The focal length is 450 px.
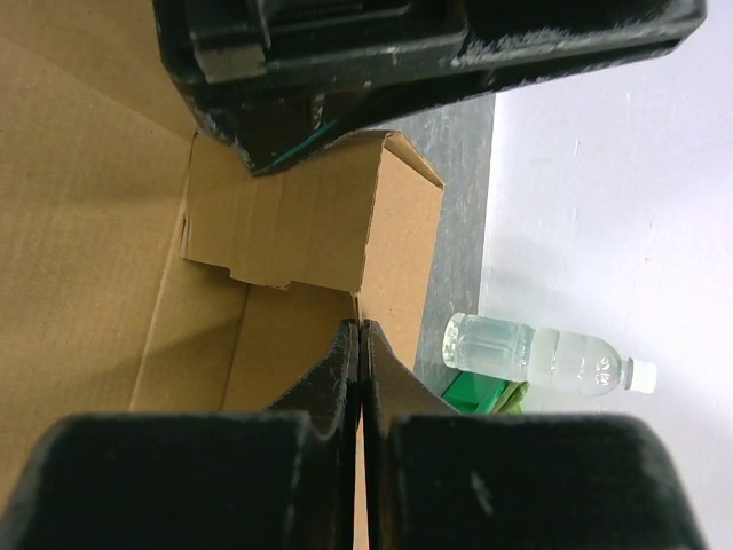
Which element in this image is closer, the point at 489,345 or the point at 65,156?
the point at 65,156

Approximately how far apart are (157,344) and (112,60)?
0.104 m

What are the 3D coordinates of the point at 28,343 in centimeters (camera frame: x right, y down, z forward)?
(-10.4, 2.1, 13.7)

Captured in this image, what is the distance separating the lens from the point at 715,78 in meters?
0.486

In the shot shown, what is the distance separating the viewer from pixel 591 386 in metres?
0.447

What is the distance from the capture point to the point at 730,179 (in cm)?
49.7

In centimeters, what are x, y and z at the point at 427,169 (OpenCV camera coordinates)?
(2.3, -3.9, 16.5)

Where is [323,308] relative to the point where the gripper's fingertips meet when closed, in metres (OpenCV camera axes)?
(-0.015, -0.004, 0.041)

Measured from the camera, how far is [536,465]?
0.032 m

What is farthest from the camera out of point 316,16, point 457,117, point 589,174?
point 589,174

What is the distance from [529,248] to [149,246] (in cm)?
54.6

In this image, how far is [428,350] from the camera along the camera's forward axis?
0.470 metres

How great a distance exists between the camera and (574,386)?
45.4cm

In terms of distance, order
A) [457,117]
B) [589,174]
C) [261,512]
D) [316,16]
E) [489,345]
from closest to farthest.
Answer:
[261,512] → [316,16] → [457,117] → [489,345] → [589,174]

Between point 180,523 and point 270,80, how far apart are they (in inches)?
2.61

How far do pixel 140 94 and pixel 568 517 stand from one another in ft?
0.583

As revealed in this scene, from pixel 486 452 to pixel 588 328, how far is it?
0.644m

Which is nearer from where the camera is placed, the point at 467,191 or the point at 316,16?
the point at 316,16

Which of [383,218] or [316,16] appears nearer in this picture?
[316,16]

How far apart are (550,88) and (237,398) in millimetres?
548

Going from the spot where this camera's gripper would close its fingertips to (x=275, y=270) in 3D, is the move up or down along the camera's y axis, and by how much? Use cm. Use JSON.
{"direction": "up", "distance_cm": 2.0}

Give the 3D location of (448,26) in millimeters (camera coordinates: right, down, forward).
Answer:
(14, -41, 74)

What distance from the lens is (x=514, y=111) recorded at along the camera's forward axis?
58.9 centimetres

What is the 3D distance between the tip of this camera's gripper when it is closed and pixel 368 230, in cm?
3.4

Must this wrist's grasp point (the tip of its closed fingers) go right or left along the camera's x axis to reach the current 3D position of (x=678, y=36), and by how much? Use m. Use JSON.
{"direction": "right", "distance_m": 0.063}

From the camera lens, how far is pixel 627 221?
0.555 m

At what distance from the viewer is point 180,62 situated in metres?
0.068
